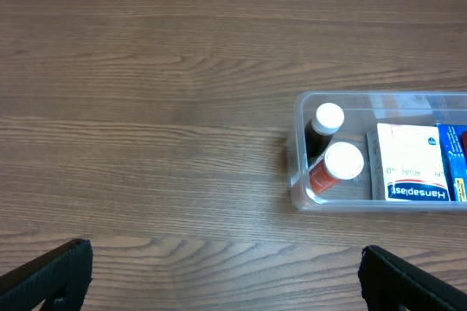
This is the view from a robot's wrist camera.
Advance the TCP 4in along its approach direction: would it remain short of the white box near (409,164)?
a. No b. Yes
b. Yes
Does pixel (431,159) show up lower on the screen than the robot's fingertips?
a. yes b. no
b. no
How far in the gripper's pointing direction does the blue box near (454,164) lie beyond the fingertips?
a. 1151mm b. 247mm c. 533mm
b. 247mm
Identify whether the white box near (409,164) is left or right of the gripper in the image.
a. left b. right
b. right
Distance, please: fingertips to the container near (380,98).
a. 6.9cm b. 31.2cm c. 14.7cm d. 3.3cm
b. 31.2cm
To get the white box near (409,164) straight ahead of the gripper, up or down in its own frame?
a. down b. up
a. down
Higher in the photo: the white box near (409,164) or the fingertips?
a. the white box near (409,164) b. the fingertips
a. the white box near (409,164)
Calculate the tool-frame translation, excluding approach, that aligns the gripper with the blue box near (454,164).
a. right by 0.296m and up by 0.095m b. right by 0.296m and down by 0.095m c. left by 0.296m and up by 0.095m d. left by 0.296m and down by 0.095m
b. right by 0.296m and down by 0.095m
